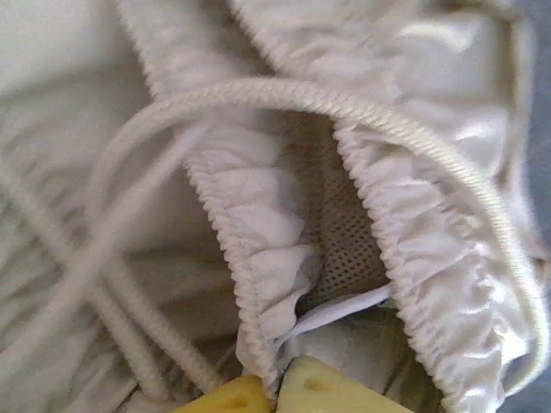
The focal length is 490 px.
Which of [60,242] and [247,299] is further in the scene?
[60,242]

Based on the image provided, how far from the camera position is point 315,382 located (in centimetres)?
8.3

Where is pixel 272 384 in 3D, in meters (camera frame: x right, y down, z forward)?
(-0.001, 0.030, 0.081)

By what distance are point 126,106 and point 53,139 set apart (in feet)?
0.080

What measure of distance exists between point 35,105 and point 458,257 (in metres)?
0.122

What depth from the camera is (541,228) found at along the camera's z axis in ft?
0.864

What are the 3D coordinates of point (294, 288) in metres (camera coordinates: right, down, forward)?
(0.004, 0.016, 0.097)

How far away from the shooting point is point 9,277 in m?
0.131

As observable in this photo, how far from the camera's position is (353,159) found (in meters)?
0.094

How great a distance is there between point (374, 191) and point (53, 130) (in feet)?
0.327

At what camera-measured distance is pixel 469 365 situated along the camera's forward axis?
9.4 centimetres

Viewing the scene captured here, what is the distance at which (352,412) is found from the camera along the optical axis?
0.072 meters

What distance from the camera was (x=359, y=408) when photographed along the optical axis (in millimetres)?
73

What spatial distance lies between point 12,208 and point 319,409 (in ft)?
0.347

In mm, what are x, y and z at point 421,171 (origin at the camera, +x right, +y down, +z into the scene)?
(30, -7, 100)

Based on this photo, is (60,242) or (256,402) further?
(60,242)

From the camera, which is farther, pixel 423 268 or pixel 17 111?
pixel 17 111

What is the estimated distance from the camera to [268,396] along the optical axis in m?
0.079

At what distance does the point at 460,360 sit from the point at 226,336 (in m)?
0.073

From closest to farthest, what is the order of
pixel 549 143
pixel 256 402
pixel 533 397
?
pixel 256 402, pixel 533 397, pixel 549 143

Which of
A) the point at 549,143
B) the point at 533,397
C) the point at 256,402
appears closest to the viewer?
the point at 256,402

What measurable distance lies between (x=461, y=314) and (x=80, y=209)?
0.350ft

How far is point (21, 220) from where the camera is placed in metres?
0.135
